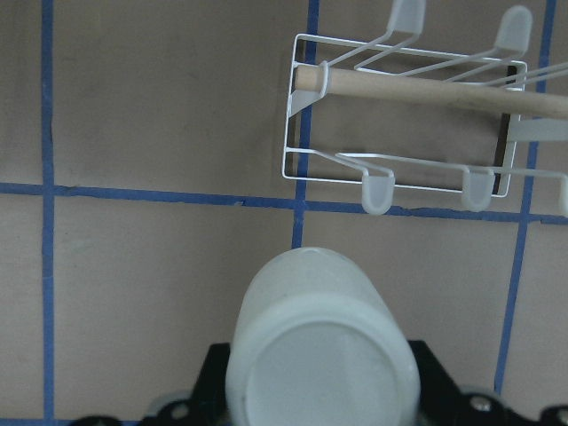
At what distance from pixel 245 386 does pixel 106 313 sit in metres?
0.324

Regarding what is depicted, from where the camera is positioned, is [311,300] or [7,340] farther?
[7,340]

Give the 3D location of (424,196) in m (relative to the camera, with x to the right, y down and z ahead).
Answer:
(0.141, -0.017, 0.418)

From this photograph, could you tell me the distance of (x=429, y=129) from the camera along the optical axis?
0.408 metres

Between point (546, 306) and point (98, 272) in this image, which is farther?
point (546, 306)

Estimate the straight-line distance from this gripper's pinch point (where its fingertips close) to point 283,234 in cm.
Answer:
25.5

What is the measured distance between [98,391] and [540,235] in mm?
489

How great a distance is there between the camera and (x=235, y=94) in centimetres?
38.8

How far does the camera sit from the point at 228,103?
0.389 meters

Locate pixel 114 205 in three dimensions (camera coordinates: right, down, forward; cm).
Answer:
(-16.3, -0.7, 39.4)

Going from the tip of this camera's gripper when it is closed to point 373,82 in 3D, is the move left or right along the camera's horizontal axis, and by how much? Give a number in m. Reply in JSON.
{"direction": "right", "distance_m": 0.036}

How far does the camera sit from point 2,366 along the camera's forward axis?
409 millimetres

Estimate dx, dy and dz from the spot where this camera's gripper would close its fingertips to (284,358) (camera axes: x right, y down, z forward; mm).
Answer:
(-12, -10, -24)

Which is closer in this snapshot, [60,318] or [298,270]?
[298,270]

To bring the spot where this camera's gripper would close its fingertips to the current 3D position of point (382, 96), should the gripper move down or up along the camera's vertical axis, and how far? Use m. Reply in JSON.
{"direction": "up", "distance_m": 0.122}

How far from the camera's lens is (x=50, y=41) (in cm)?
36.8

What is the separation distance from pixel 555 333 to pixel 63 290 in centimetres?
52.2

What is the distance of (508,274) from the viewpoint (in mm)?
440

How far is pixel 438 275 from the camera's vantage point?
1.423ft

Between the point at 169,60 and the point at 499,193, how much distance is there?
1.147ft

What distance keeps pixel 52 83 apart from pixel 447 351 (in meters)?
0.476

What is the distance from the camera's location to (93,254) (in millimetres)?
400

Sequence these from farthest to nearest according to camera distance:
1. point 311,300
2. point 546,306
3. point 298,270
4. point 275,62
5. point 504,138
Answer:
point 546,306
point 504,138
point 275,62
point 298,270
point 311,300

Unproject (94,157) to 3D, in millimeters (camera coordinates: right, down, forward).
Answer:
(-179, -52, 386)

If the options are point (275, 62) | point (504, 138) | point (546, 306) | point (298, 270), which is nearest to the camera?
point (298, 270)

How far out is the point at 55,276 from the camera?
0.400 metres

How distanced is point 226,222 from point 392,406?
291 mm
